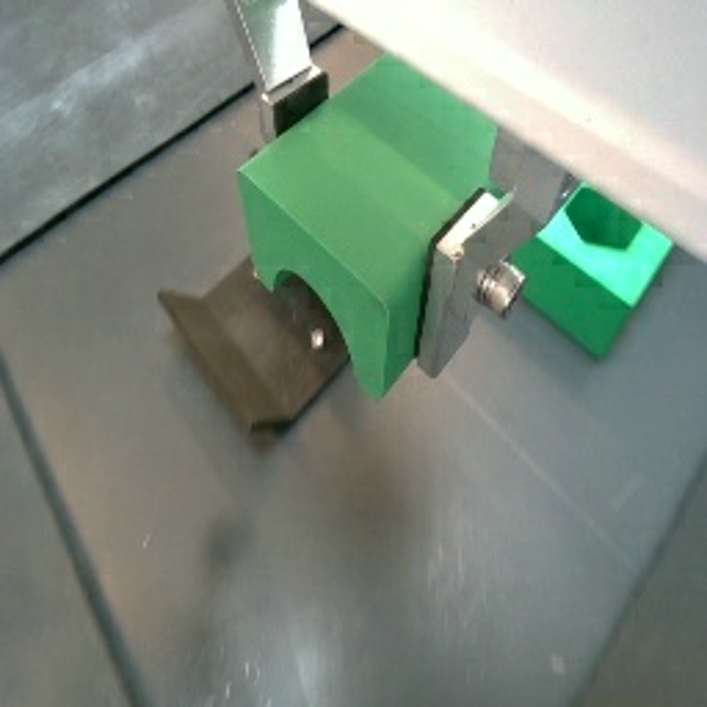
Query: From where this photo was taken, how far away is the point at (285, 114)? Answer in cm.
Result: 13.8 cm
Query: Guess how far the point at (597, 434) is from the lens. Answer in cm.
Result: 29.2 cm
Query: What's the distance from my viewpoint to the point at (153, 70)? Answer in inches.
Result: 17.6 in
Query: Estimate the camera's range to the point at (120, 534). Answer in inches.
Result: 11.2 in
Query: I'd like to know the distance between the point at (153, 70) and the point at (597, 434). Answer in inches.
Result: 19.0 in
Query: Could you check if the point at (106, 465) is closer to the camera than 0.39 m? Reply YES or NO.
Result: YES
